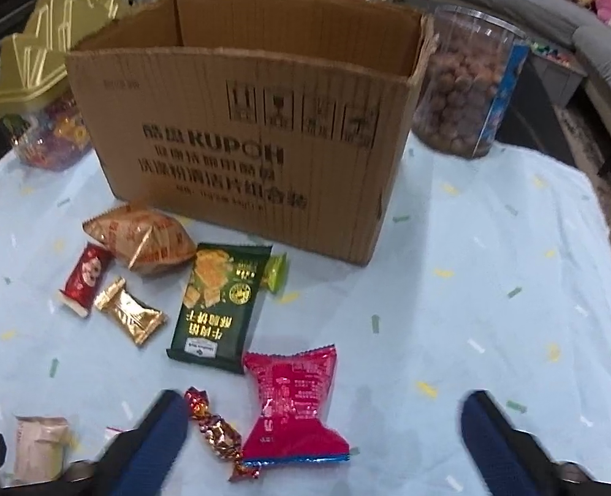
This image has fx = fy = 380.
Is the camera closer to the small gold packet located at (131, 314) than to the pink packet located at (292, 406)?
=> no
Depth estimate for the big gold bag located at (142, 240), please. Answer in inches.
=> 9.4 inches
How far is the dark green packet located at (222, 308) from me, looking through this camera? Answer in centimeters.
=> 23.5 centimeters
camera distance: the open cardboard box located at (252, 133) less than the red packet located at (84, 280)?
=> yes
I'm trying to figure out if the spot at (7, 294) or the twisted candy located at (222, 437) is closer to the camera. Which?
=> the twisted candy located at (222, 437)
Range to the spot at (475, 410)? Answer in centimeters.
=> 9.3 centimeters
